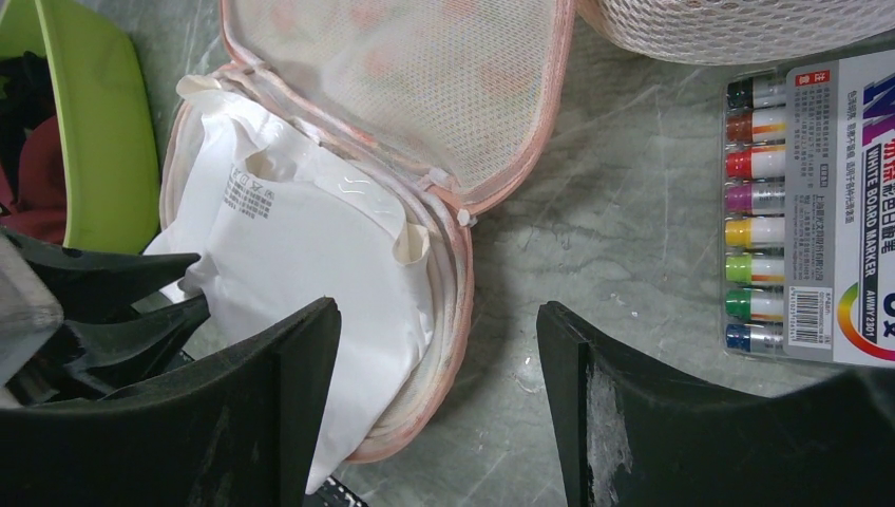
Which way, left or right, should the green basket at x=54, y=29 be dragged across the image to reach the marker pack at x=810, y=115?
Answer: Right
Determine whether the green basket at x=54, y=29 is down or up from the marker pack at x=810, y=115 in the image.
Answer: Up
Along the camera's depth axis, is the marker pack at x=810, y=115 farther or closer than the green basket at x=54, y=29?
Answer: Closer
